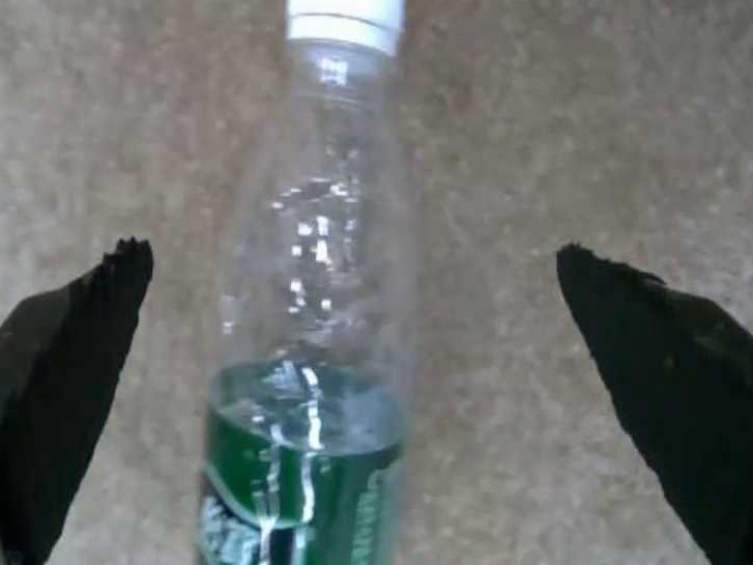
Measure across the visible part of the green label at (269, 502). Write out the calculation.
Real size ≈ 5.5 cm
Edges: (202, 496), (394, 514)
Size in pixels = √((394 - 202)² + (514 - 496)²) = 193 px
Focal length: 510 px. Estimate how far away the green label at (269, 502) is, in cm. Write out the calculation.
Depth = focal length × real size / size in pixels = 510 × 5.5 / 193 = 14.5 cm
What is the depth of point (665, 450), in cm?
9.3
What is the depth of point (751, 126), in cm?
16.4
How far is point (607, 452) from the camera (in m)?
0.18
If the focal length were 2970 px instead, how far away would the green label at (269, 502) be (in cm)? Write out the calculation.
Depth = focal length × real size / size in pixels = 2970 × 5.5 / 193 = 84.6 cm
